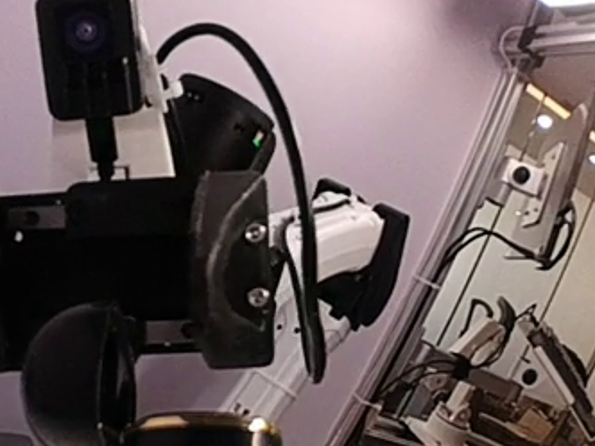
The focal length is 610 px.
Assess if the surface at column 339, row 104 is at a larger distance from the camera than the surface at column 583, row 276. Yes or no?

no

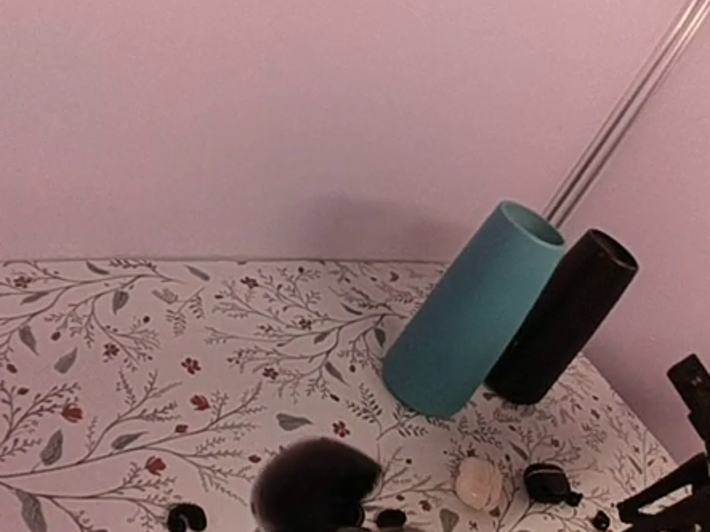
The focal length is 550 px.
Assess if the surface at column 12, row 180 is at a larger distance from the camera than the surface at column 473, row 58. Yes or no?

no

